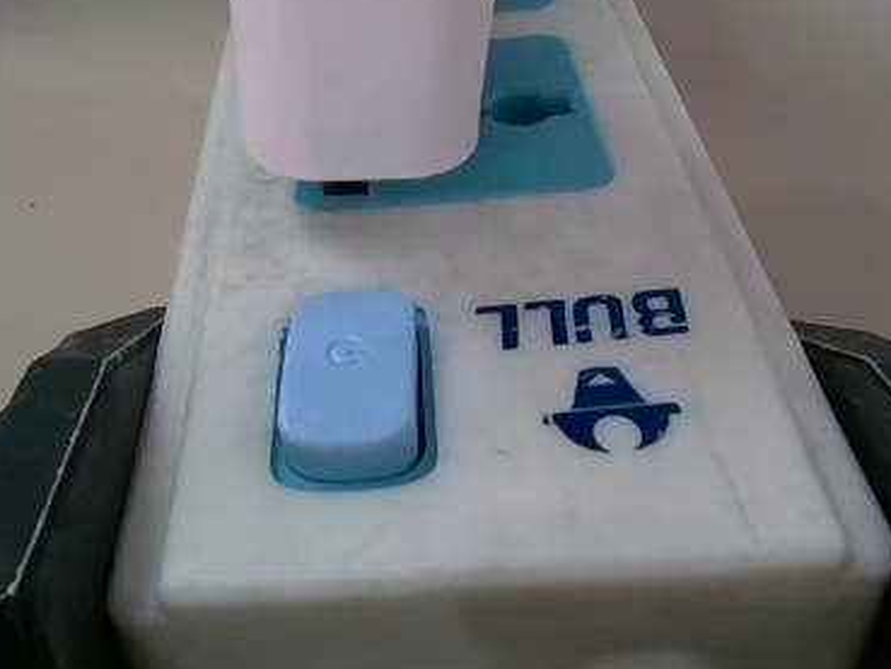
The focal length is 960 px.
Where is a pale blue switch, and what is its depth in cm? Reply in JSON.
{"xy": [348, 399], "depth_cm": 7.1}
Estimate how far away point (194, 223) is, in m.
0.094
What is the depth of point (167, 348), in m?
0.082
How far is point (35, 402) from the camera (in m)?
0.074
